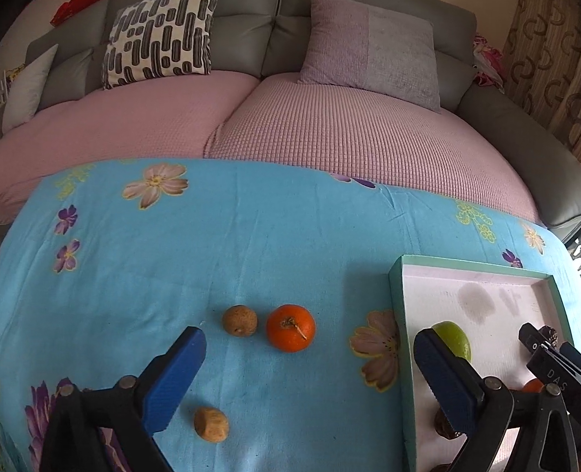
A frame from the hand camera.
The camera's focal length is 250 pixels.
- Need the closer of the surface at (196, 280) and the surface at (140, 214) to the camera. Reply in plain English.
- Weighing the surface at (196, 280) against the surface at (140, 214) for camera distance, the nearer is the surface at (196, 280).
- Estimate the distance between the camera and the surface at (318, 391). No need to be exact. Reply in plain English.
- The distance between the lens and the surface at (318, 391) is 16 centimetres.
- Estimate how far from the lens the surface at (298, 262) is. No need to be exact. Reply in plain English.
- The camera sees the surface at (298, 262) at a depth of 23 centimetres.
- What's the distance between the surface at (170, 338) and the surface at (307, 386)? No need to be exact. Reply in plain English.
- A straight line from the surface at (170, 338) to the surface at (307, 386) would be 11 centimetres long.
- What's the length of the vector from the surface at (140, 214) to the surface at (298, 262)? No need to be exact. Reply in plain English.
- The Euclidean distance from the surface at (140, 214) to the surface at (298, 262) measures 18 centimetres.
- If you measured from the camera, would the surface at (431, 165) or the surface at (307, 386) be closer? Reply in plain English.
- Of the surface at (431, 165) and the surface at (307, 386), the one in front from the camera's view is the surface at (307, 386).
- Calculate the distance from the surface at (196, 280) to the surface at (431, 165). No need to be exact. Reply in plain English.
- The surface at (196, 280) and the surface at (431, 165) sit about 40 centimetres from each other.
- How far from the camera would you say the surface at (170, 338) is? No need to be exact. Reply in plain English.
- From where the picture was taken, the surface at (170, 338) is about 17 centimetres away.
